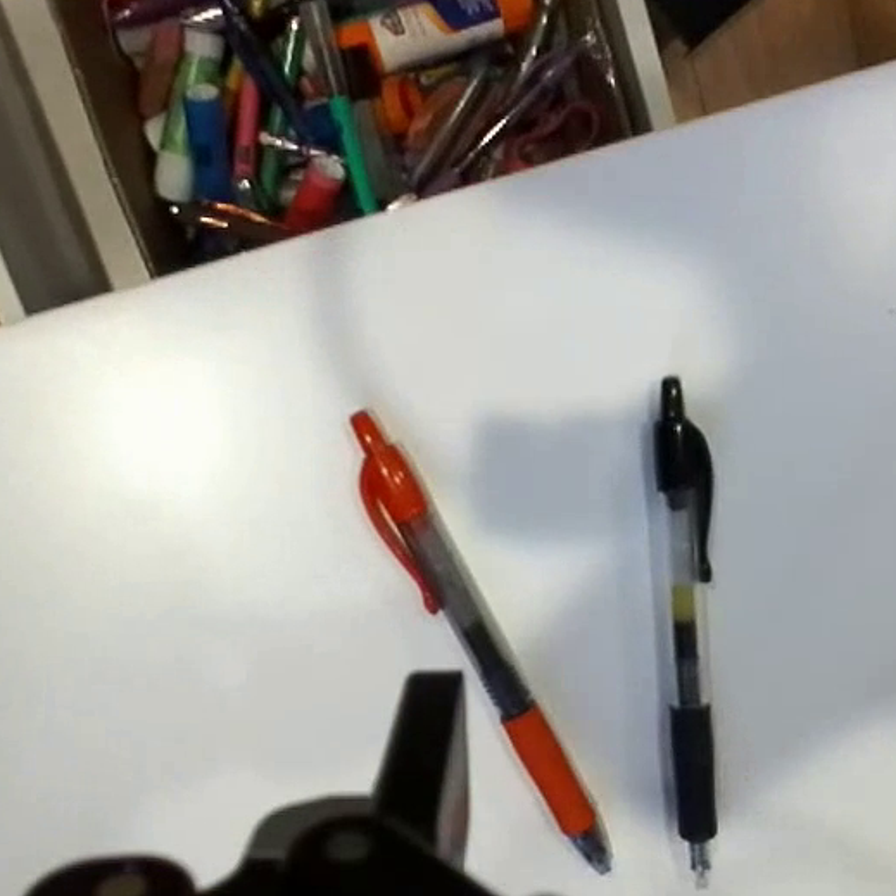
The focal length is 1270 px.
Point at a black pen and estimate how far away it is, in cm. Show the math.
Position in the image: (679, 444)
Edge pixels: (678, 378), (706, 881)
Size in the image = √((706 - 678)² + (881 - 378)²) = 504 px
True size ≈ 13.9 cm
Depth = focal length · true size / size in the image = 1270 · 13.9 / 504 = 35.0 cm
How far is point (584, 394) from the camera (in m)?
0.33
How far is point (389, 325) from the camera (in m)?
0.32
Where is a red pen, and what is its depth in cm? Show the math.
Position in the image: (396, 501)
Edge pixels: (350, 419), (592, 867)
Size in the image = √((592 - 350)² + (867 - 419)²) = 509 px
True size ≈ 13.6 cm
Depth = focal length · true size / size in the image = 1270 · 13.6 / 509 = 33.9 cm
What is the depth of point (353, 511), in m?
0.32
